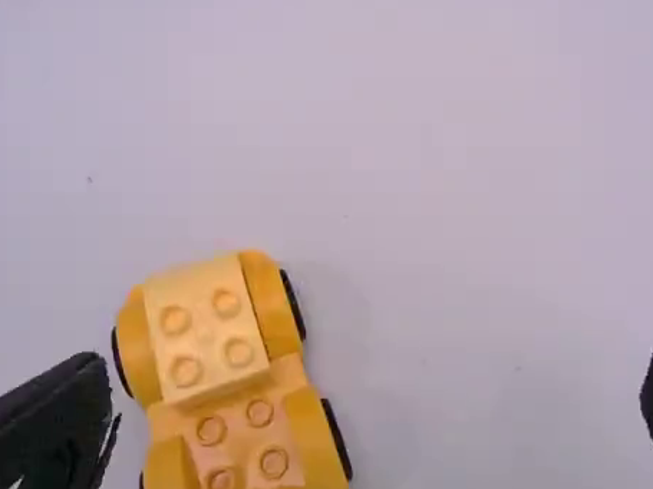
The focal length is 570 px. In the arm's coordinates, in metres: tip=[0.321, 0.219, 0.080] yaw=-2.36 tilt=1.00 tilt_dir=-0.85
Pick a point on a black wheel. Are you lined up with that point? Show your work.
Black wheel: at (327, 409)
Spot straight below the gripper: (350, 448)
Error right in the image ≈ -0.009 m
Error up in the image ≈ 0.010 m
Image right, in the arm's axes = (cos(yaw), sin(yaw)) = (cos(-2.36), sin(-2.36)) = (-0.710, -0.704)
Image up, in the arm's axes = (-sin(yaw), cos(yaw)) = (0.704, -0.710)
Move = error right × image right + error up × image up = -0.009 × (-0.710, -0.704) + 0.010 × (0.704, -0.710) = (0.013, -0.001) m
Target = tip + move = (0.321, 0.219) + (0.013, -0.001) = (0.334, 0.218) m
Length of the move = √(0.013² + (-0.001)²) = 0.013 m
Lined up (within 0.02 m)? 0.013 < 0.02, so yes
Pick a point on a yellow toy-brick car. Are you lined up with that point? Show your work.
Yellow toy-brick car: at (210, 333)
Spot straight below the gripper: (350, 448)
Error right in the image ≈ -0.045 m
Error up in the image ≈ 0.028 m
Image right, in the arm's axes = (cos(yaw), sin(yaw)) = (cos(-2.36), sin(-2.36)) = (-0.710, -0.704)
Image up, in the arm's axes = (-sin(yaw), cos(yaw)) = (0.704, -0.710)
Move = error right × image right + error up × image up = -0.045 × (-0.710, -0.704) + 0.028 × (0.704, -0.710) = (0.052, 0.012) m
Target = tip + move = (0.321, 0.219) + (0.052, 0.012) = (0.373, 0.231) m
Length of the move = √(0.052² + 0.012²) = 0.053 m
Lined up (within 0.02 m)? 0.053 ≥ 0.02, so no
